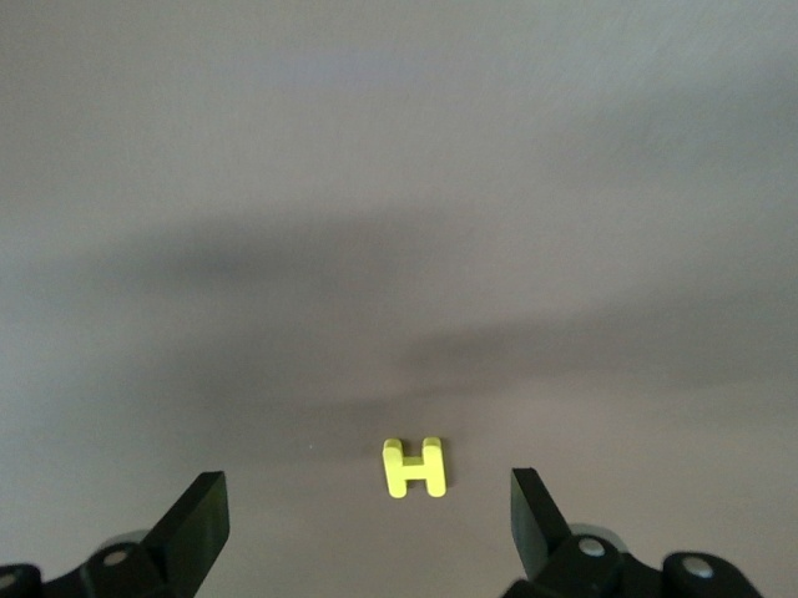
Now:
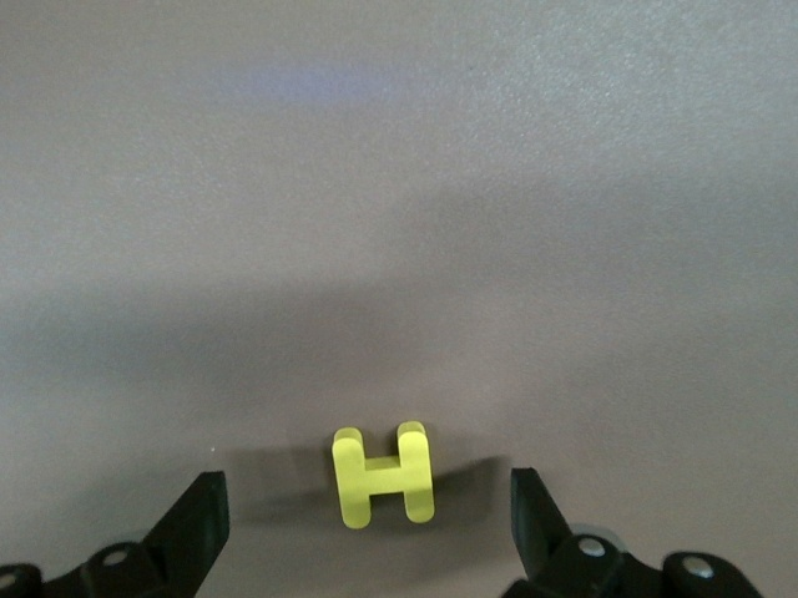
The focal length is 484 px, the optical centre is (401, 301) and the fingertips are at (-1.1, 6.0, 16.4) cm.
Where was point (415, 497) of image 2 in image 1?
[435, 483]
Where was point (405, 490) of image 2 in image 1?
[428, 478]
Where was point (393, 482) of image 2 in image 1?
[419, 472]
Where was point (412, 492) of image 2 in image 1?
[432, 480]
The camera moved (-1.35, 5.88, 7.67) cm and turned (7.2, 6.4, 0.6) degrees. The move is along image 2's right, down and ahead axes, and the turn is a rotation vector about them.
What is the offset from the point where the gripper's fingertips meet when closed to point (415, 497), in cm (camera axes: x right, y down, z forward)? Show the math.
Match in image 1: (435, 483)
Lens distortion: small
With the camera's turn undone = (435, 483) rotated by (-7.2, -6.4, -0.6) degrees = (384, 556)
Shift in y = 556 - 497 = 59 px
Pixels from centre = 556 - 301 = 255 px
Depth = (focal length × move down - pixels from centre × move ahead) / shift = (484 × 5.88 - 255 × 7.67) / 59 = (2845.92 - 1955.85) / 59 = 890.07 / 59 = 15.1 cm
Right of the camera = (x - centre x) × depth / focal length = (415 - 401) × 15.1 / 484 = 0.4 cm
Down from the camera = (y - centre y) × depth / focal length = (497 - 301) × 15.1 / 484 = 6.1 cm
Offset = (right, down, depth) - fingertips = (0.4, 6.1, 15.1) - (-1.1, 6.0, 16.4) = (1.5, 0.1, -1.3) cm
Between the fingers? yes
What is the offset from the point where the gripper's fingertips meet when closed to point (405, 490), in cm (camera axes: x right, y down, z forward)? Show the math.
Match in image 1: (428, 478)
Lens distortion: small
With the camera's turn undone = (428, 478) rotated by (-7.2, -6.4, -0.6) degrees = (376, 551)
Shift in y = 551 - 490 = 61 px
Pixels from centre = 551 - 301 = 250 px
Depth = (focal length × move down - pixels from centre × move ahead) / shift = (484 × 5.88 - 250 × 7.67) / 61 = (2845.92 - 1917.5) / 61 = 928.42 / 61 = 15.2 cm
Right of the camera = (x - centre x) × depth / focal length = (405 - 401) × 15.2 / 484 = 0.1 cm
Down from the camera = (y - centre y) × depth / focal length = (490 - 301) × 15.2 / 484 = 5.9 cm
Offset = (right, down, depth) - fingertips = (0.1, 5.9, 15.2) - (-1.1, 6.0, 16.4) = (1.2, -0.1, -1.2) cm
Between the fingers? yes
